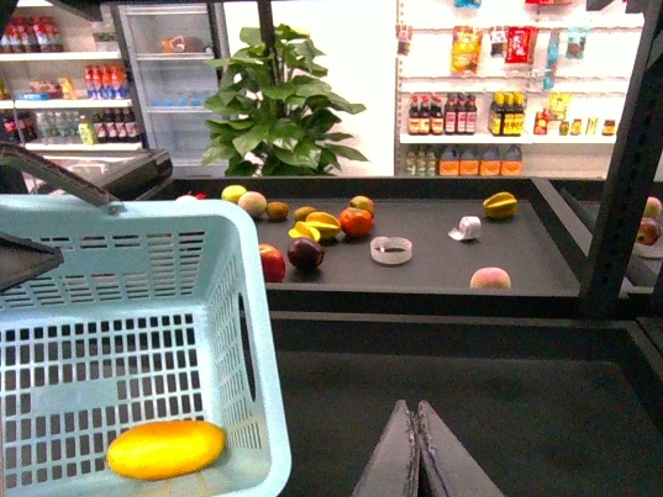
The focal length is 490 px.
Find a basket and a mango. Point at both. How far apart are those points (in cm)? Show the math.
Basket: pixel (254, 406), depth ≈ 46.0 cm
Mango: pixel (166, 448), depth ≈ 52.3 cm
Gap across the image ≈ 12.4 cm
Depth gap = 52.3 - 46.0 = 6.3 cm
Distance = √(gap across the image² + depth gap²) = √(12.4² + 6.3²) = 13.9 cm
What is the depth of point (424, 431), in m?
0.086
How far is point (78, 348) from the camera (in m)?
0.578
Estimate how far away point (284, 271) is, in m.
1.117
